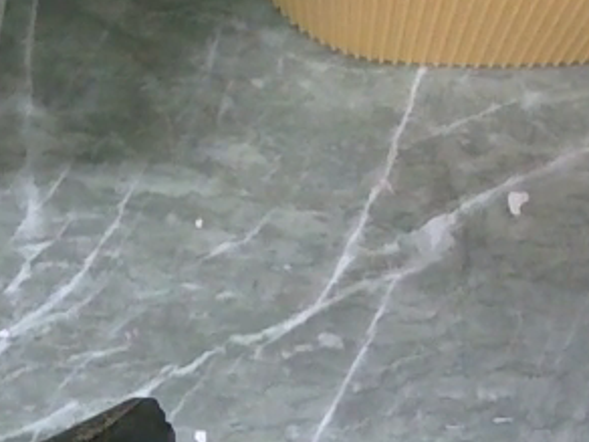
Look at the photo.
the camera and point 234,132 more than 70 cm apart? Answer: no
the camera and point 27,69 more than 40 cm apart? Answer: no
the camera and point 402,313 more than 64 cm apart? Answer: no
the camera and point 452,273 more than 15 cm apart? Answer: yes
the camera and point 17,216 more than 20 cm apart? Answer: yes
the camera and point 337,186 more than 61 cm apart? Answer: no
